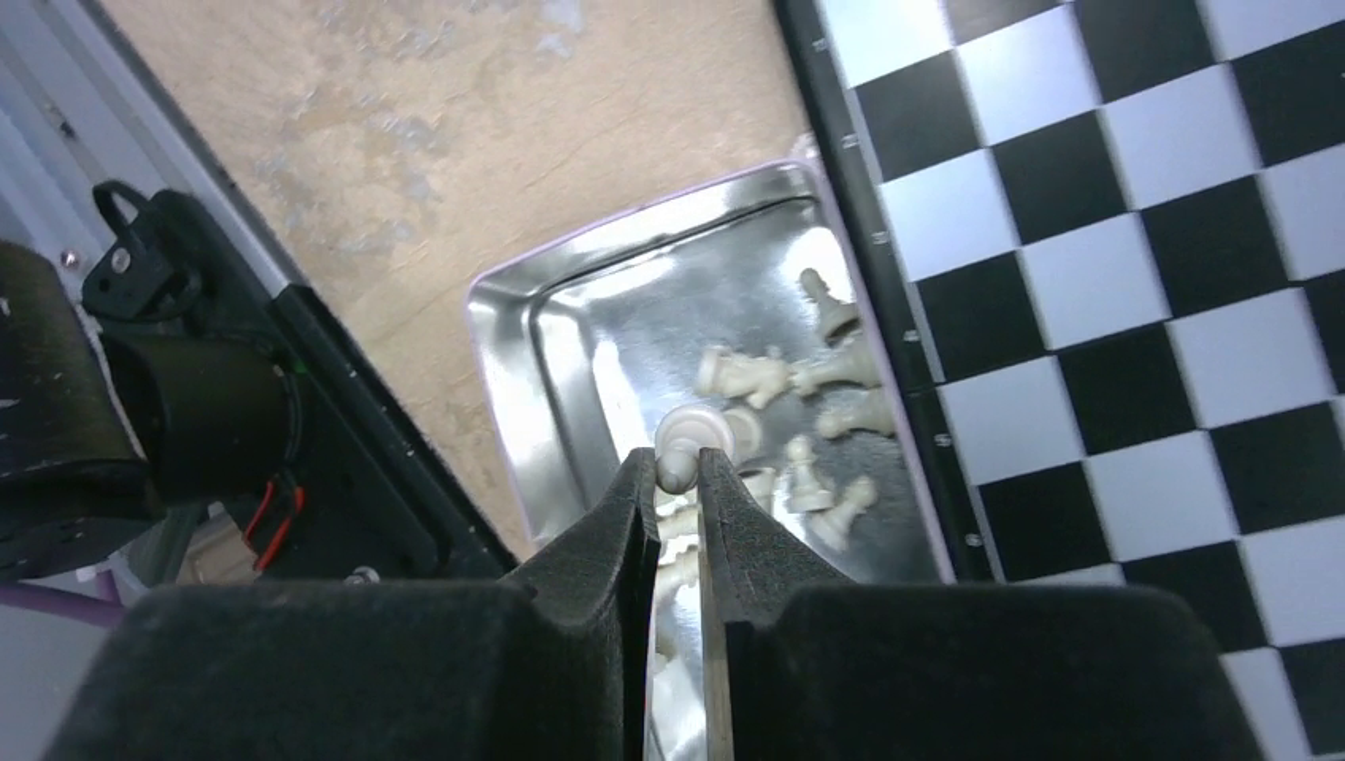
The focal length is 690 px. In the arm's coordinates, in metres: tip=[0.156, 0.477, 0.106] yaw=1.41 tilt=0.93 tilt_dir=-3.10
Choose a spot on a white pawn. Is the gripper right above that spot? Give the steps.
White pawn: at (828, 522)
Where the gripper would land: (749, 438)
Error right in the image ~ 0.027 m
Error up in the image ~ -0.026 m
Image right, in the arm's axes = (cos(yaw), sin(yaw)) = (cos(1.41), sin(1.41)) = (0.160, 0.987)
Image up, in the arm's axes = (-sin(yaw), cos(yaw)) = (-0.987, 0.160)
Move = error right * image right + error up * image up = 0.027 * (0.160, 0.987) + (-0.026) * (-0.987, 0.160) = (0.030, 0.022) m
Goal = tip + move = (0.156, 0.477) + (0.030, 0.022) = (0.186, 0.499) m
Distance to move = sqrt(0.030**2 + 0.022**2) = 0.037 m
Lined up (within 0.02 m)? 0.037 >= 0.02, so no
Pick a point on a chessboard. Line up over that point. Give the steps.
Chessboard: at (1080, 149)
Where the gripper would land: (749, 438)
Error right in the image ~ 0.099 m
Error up in the image ~ 0.085 m
Image right, in the arm's axes = (cos(yaw), sin(yaw)) = (cos(1.41), sin(1.41)) = (0.160, 0.987)
Image up, in the arm's axes = (-sin(yaw), cos(yaw)) = (-0.987, 0.160)
Move = error right * image right + error up * image up = 0.099 * (0.160, 0.987) + 0.085 * (-0.987, 0.160) = (-0.068, 0.111) m
Goal = tip + move = (0.156, 0.477) + (-0.068, 0.111) = (0.088, 0.588) m
Distance to move = sqrt((-0.068)**2 + 0.111**2) = 0.130 m
Lined up before the move (within 0.02 m)? 0.130 >= 0.02, so no
